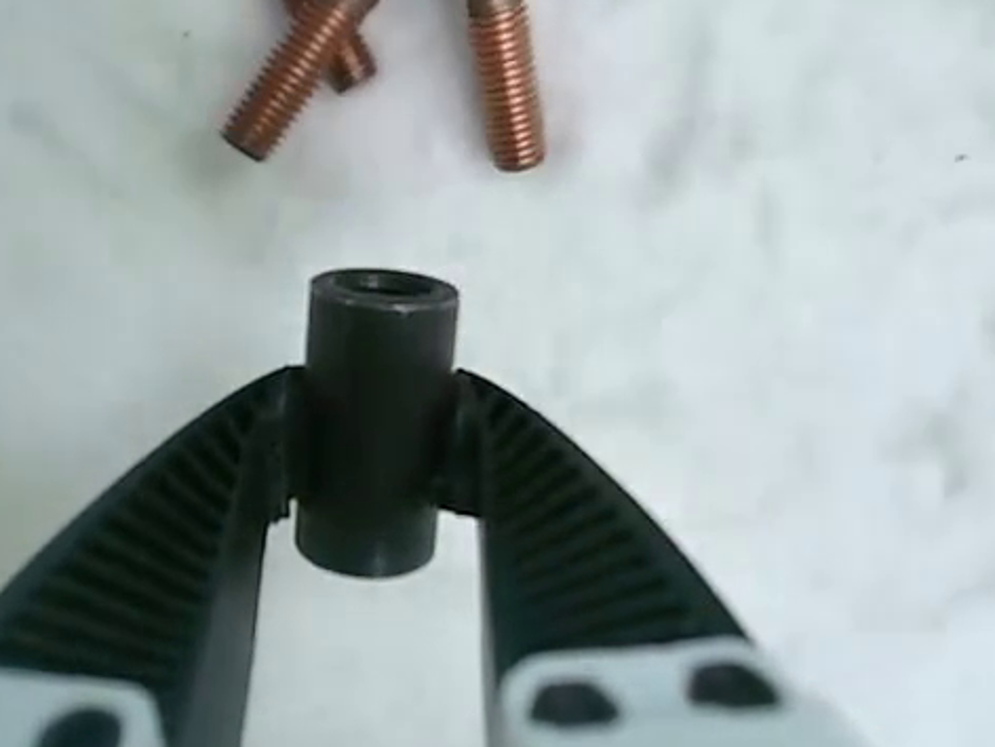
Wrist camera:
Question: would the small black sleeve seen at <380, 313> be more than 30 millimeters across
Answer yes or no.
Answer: No

